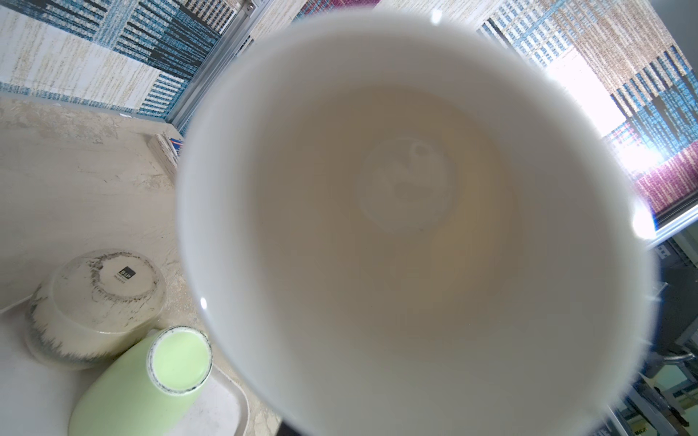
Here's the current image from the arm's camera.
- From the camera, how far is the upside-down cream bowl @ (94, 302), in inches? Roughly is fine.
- 8 in
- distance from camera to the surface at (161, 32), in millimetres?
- 506 mm
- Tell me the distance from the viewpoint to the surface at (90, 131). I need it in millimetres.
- 438 mm
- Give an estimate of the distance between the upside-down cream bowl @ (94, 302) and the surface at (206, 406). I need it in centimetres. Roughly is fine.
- 19 cm
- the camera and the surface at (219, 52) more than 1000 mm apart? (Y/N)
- N
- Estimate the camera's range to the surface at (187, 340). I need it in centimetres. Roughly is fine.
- 23 cm
